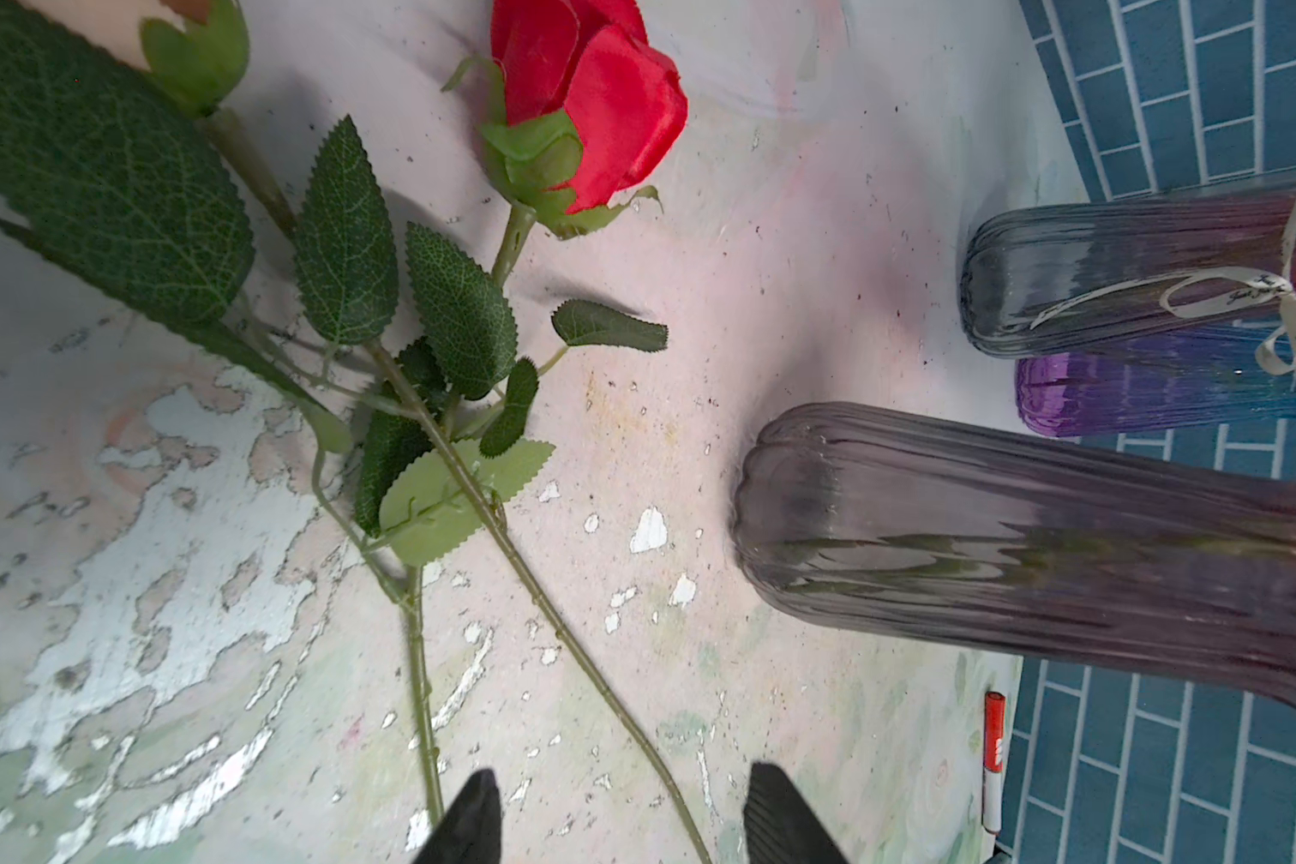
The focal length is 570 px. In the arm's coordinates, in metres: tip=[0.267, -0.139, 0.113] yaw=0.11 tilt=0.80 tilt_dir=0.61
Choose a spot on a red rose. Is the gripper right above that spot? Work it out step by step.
Red rose: pixel (573, 52)
Going straight down, the gripper lands at: (374, 610)
Error right in the picture ~ 0.041 m
Error up in the picture ~ 0.143 m
Picture right, in the arm's axes = (cos(yaw), sin(yaw)) = (cos(0.11), sin(0.11)) = (0.994, 0.110)
Picture up, in the arm's axes = (-sin(yaw), cos(yaw)) = (-0.110, 0.994)
Move = error right * picture right + error up * picture up = 0.041 * (0.994, 0.110) + 0.143 * (-0.110, 0.994) = (0.025, 0.147) m
New position = tip + move = (0.267, -0.139) + (0.025, 0.147) = (0.292, 0.008) m
Distance to move = sqrt(0.025**2 + 0.147**2) = 0.149 m
Lined up (within 0.02 m)? 0.149 >= 0.02, so no
